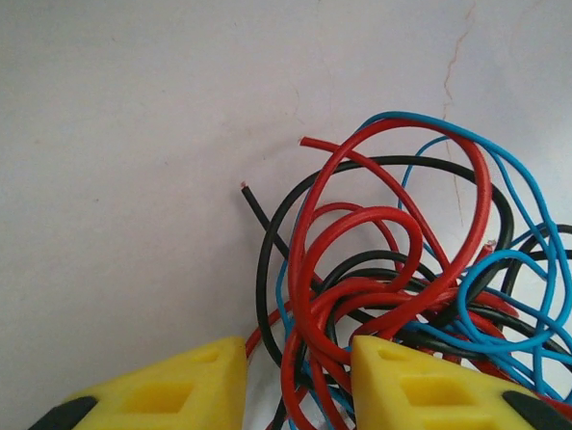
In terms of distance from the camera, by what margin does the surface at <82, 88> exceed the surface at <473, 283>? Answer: 2.3 centimeters more distance.
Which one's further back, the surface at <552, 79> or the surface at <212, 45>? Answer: The surface at <552, 79> is the more distant one.
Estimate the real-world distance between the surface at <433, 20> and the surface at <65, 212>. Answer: About 23.8 centimeters.
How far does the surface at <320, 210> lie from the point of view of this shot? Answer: The camera is 15.4 centimeters from the surface at <320, 210>.
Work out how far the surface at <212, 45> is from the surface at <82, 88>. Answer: 5.5 centimeters
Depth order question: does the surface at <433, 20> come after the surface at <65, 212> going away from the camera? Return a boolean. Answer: True
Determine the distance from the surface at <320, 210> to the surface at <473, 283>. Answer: It comes to 6.6 centimeters.
